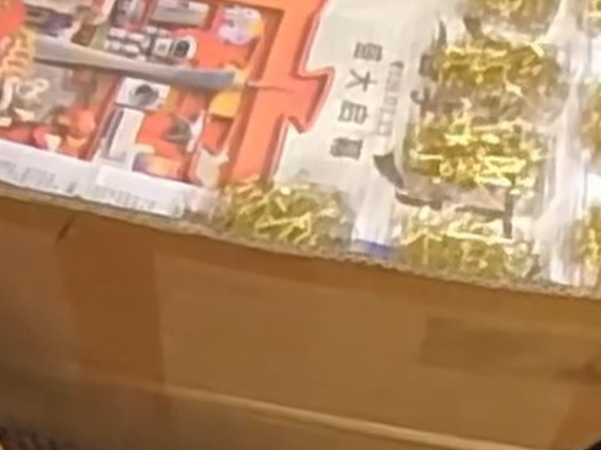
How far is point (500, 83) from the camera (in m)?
0.59
